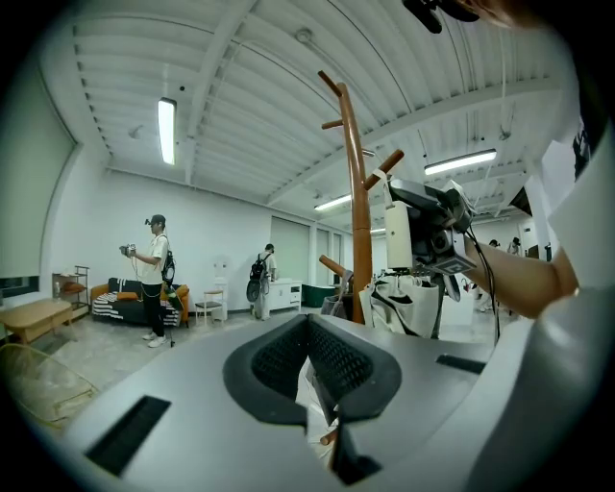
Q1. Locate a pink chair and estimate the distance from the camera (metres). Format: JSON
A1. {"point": null, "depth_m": null}

